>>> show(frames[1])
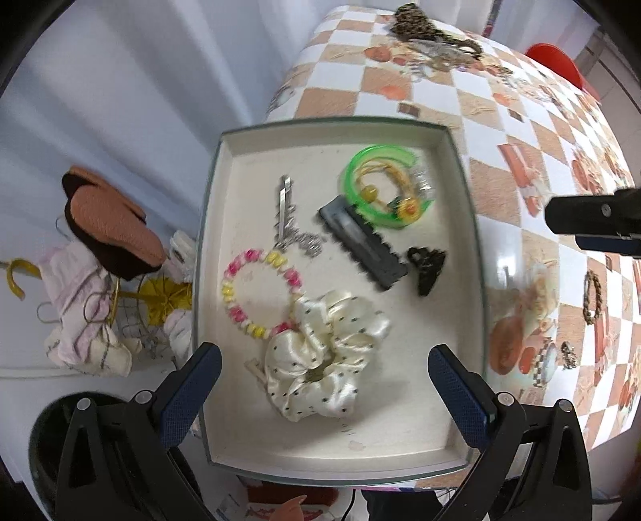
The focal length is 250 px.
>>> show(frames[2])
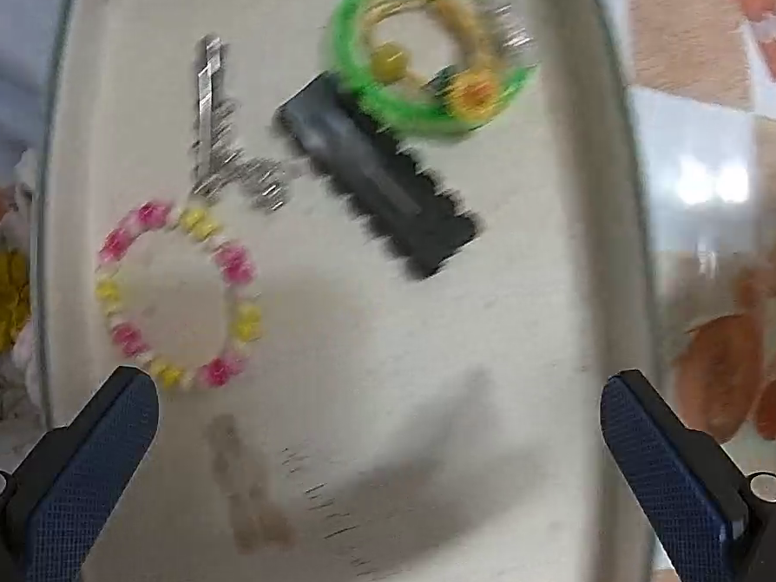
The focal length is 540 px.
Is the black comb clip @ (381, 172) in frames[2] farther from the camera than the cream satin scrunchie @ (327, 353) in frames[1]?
yes
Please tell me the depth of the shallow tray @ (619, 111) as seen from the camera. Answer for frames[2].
approximately 16.7cm
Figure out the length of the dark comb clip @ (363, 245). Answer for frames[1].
approximately 8.0cm
